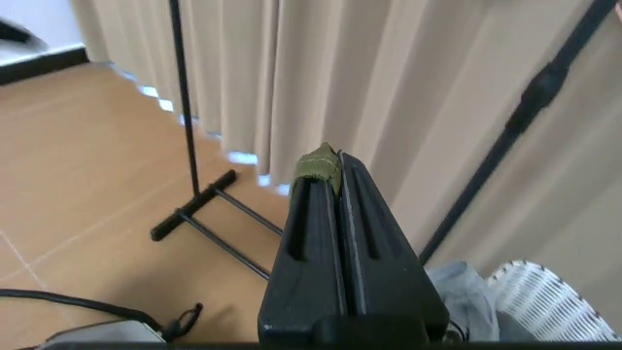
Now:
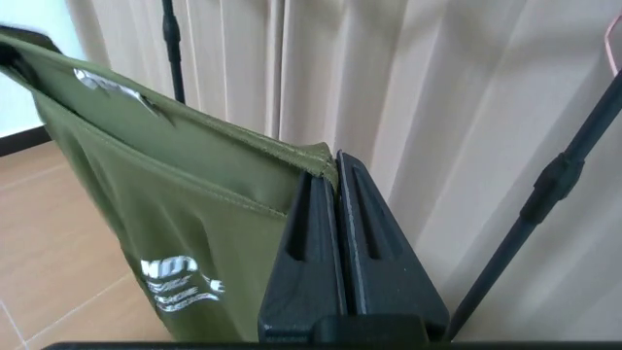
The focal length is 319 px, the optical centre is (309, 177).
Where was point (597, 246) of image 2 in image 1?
[569, 176]
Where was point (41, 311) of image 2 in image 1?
[41, 238]
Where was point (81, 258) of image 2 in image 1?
[75, 191]
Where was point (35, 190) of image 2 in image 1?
[21, 125]
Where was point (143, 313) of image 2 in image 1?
[140, 242]
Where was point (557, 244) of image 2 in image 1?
[534, 175]
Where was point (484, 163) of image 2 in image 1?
[475, 96]
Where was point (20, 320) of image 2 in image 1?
[21, 245]
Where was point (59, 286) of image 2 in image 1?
[56, 216]
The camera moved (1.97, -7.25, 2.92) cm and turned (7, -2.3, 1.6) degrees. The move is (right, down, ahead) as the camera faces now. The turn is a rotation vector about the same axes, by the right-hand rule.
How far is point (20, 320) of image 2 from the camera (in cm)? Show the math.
In image 1: (21, 245)
Lens distortion: small
With the camera's turn undone = (21, 245) rotated by (-7, 2.3, -1.6) degrees = (36, 292)
Disparity in y = 292 − 320 = -28 px
Pixels from centre = 292 − 177 = 115 px
Depth = (focal length × move down − pixels from centre × move ahead) ÷ disparity = (319 × (-7.25) − 115 × 2.92) ÷ (-28) = (-2312.75 − 335.8) ÷ (-28) = -2648.55 ÷ (-28) = 94.6 cm
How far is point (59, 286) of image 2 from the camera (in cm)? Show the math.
In image 1: (56, 216)
Lens distortion: small
With the camera's turn undone = (56, 216) rotated by (-7, 2.3, -1.6) degrees = (72, 261)
Disparity in y = 261 − 286 = -25 px
Pixels from centre = 261 − 177 = 84 px
Depth = (focal length × move down − pixels from centre × move ahead) ÷ disparity = (319 × (-7.25) − 84 × 2.92) ÷ (-25) = (-2312.75 − 245.28) ÷ (-25) = -2558.03 ÷ (-25) = 102.3 cm
